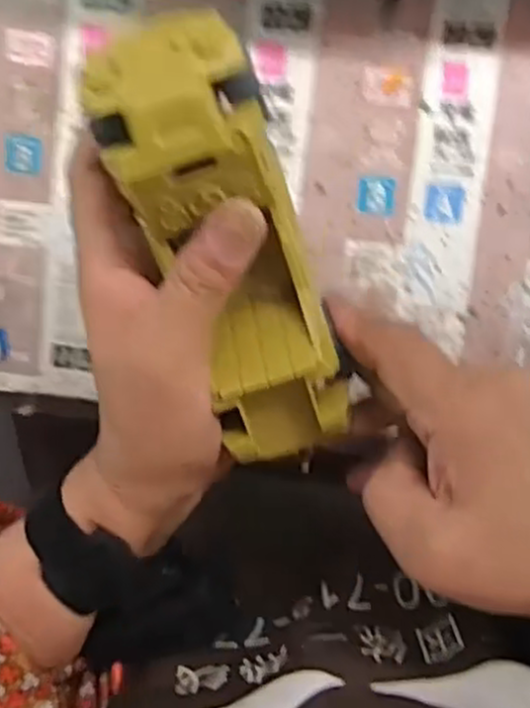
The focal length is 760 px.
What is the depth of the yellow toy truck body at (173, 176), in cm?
28.6
